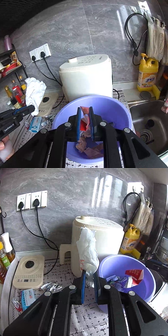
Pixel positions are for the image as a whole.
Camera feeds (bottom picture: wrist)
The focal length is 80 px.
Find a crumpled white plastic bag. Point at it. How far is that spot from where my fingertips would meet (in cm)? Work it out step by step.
Where the fingertips would meet: at (88, 272), depth ~ 13.1 cm
Crumpled white plastic bag: at (88, 251), depth ~ 11.3 cm
Forward = object depth - fingertip depth = 11.3 - 13.1 = -1.8 cm
Right of the fingertips ~ 0.0 cm
Down from the fingertips ~ -3.5 cm
Distance = sqrt(forward**2 + right**2 + down**2) = sqrt((-1.8)**2 + 0.0**2 + (-3.5)**2) = 3.9 cm
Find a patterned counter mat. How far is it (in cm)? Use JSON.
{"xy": [89, 318], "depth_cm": 21.3}
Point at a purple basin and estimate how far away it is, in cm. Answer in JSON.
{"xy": [146, 283], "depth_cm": 21.1}
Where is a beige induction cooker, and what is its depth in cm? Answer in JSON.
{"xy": [29, 271], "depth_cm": 30.9}
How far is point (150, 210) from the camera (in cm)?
43.8
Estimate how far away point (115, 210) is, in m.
0.453
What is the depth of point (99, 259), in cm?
29.2
